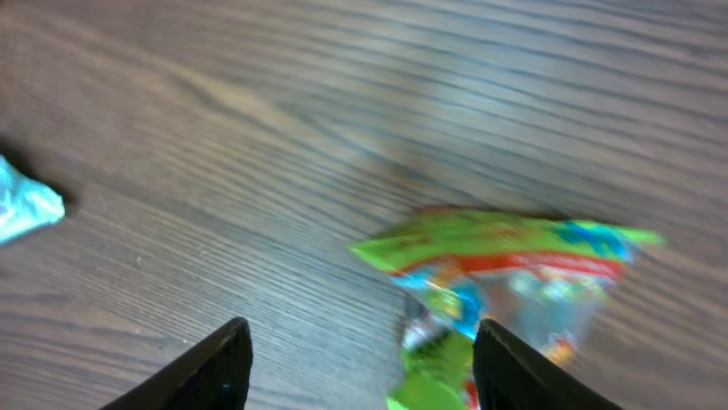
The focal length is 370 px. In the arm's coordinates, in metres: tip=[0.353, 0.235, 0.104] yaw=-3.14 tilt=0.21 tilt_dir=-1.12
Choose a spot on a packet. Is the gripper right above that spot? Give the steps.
Packet: at (509, 268)
Going straight down, the gripper lands at: (380, 220)
Error right in the image ≈ 0.063 m
Error up in the image ≈ -0.015 m
Image right, in the arm's axes = (cos(yaw), sin(yaw)) = (cos(-3.14), sin(-3.14)) = (-1.000, -0.002)
Image up, in the arm's axes = (-sin(yaw), cos(yaw)) = (0.002, -1.000)
Move = error right × image right + error up × image up = 0.063 × (-1.000, -0.002) + (-0.015) × (0.002, -1.000) = (-0.063, 0.015) m
Goal = tip + move = (0.353, 0.235) + (-0.063, 0.015) = (0.290, 0.250) m
Length of the move = √((-0.063)² + 0.015²) = 0.065 m
Lined up (within 0.02 m)? 0.065 ≥ 0.02, so no
